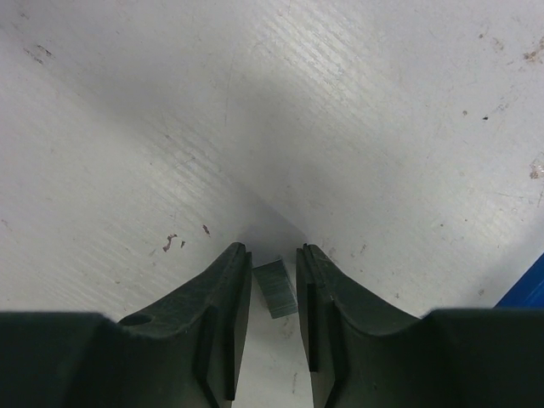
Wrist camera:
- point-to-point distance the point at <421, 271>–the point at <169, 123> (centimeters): 12
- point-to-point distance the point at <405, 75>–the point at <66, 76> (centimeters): 12
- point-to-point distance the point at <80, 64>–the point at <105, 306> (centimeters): 10
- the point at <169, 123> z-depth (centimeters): 14
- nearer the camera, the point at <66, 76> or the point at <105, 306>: point at <66, 76>
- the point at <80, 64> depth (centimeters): 13
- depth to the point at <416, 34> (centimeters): 13
